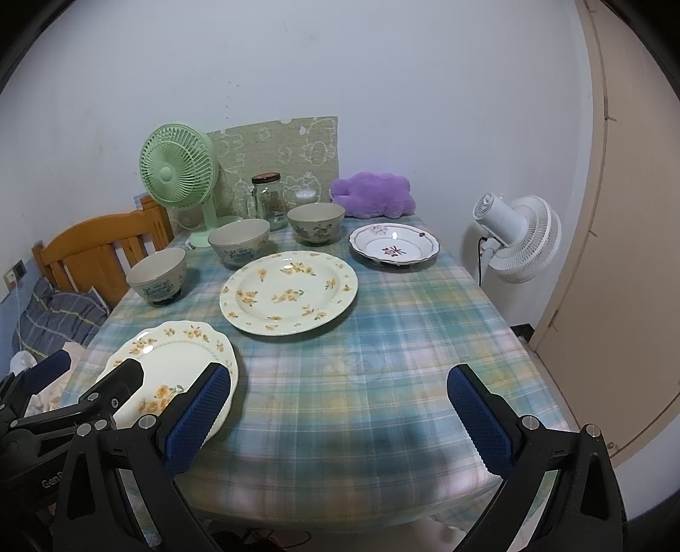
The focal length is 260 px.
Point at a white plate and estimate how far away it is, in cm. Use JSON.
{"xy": [291, 292], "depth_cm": 40.6}
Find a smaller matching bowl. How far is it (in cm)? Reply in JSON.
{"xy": [315, 223], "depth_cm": 48.3}
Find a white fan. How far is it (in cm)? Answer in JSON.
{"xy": [525, 229], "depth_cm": 58.4}
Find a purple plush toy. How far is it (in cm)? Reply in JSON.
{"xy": [366, 196], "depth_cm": 63.8}
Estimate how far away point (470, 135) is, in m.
0.618
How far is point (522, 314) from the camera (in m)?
1.097
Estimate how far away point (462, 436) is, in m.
0.207
